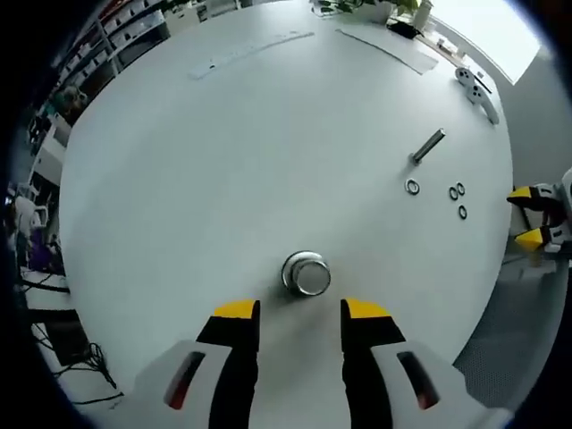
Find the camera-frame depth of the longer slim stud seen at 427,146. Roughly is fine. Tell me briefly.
That's 6 in.

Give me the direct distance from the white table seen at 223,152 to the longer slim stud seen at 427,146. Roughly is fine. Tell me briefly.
approx 9 in

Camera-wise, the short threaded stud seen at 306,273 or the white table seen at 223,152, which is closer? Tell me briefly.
Looks like the short threaded stud.

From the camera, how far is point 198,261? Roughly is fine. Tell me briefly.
Close to 6 in.

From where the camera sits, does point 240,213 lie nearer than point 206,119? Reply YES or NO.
YES

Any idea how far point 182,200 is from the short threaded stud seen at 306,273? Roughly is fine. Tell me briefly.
Best guess: 6 in.

